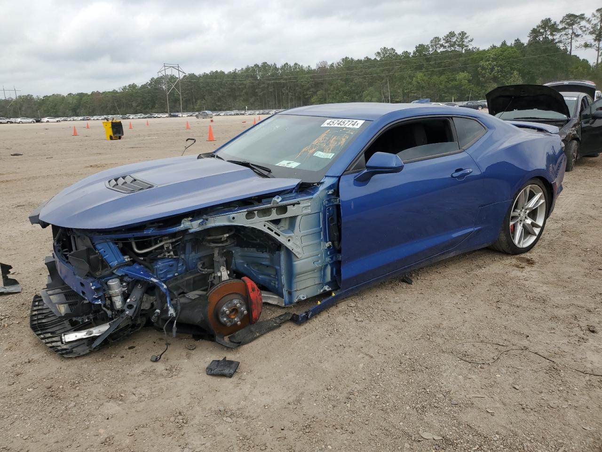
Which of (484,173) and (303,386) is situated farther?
(484,173)

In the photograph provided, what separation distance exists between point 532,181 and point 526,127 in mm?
1221

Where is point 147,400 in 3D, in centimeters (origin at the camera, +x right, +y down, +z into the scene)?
(-89, 102, 266)

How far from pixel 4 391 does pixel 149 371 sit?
84 centimetres

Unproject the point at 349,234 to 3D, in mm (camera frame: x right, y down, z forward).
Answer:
(356, 64, 3375)

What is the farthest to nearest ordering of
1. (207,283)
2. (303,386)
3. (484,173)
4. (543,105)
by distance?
(543,105), (484,173), (207,283), (303,386)

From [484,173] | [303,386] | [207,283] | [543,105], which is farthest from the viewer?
[543,105]

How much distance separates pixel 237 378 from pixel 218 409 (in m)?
0.30

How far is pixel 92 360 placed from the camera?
10.0ft

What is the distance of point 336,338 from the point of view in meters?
3.30

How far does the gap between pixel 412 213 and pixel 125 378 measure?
241 cm

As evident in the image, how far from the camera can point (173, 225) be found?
2.91 m

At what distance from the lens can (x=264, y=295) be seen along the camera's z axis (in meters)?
3.55

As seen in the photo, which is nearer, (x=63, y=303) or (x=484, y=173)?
(x=63, y=303)

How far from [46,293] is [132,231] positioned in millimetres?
922

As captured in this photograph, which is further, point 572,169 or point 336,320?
point 572,169

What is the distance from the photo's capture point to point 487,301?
3.88 meters

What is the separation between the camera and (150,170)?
3789 mm

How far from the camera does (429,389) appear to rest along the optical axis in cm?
273

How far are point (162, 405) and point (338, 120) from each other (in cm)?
256

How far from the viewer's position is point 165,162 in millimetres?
4160

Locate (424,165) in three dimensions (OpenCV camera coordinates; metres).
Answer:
(1.03, -0.51, 3.80)

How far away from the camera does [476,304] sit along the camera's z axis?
3.83 m
